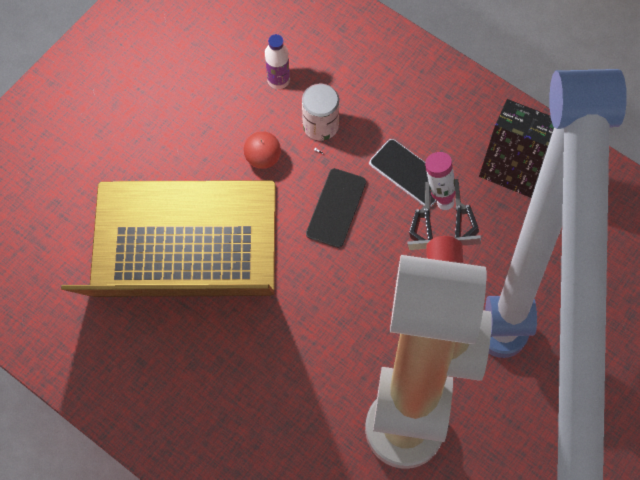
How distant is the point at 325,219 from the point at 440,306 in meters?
0.71

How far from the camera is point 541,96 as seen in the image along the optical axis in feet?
10.06

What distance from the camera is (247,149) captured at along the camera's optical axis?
2.11 metres

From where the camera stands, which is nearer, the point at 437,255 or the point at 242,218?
the point at 437,255

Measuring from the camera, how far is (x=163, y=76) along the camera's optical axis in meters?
2.24

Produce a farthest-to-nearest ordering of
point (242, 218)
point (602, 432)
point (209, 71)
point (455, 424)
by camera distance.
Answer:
point (209, 71), point (242, 218), point (455, 424), point (602, 432)

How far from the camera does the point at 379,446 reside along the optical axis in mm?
1910

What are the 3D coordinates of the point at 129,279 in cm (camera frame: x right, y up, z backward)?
(-36.8, -7.6, -205.5)

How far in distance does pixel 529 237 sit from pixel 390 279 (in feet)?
1.57

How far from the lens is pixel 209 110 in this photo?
7.250 feet

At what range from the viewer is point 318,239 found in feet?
6.86

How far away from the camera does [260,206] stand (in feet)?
6.93

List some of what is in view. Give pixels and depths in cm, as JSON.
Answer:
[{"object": "phone", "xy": [402, 169], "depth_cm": 214.8}, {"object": "laptop", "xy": [182, 239], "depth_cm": 208.6}]

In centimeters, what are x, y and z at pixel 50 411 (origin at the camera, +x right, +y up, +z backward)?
(-69.0, -43.9, -272.3)

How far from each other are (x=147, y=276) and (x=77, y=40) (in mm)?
573

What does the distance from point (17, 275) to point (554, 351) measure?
3.426ft

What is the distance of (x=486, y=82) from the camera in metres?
2.23

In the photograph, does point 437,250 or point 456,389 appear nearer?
point 437,250
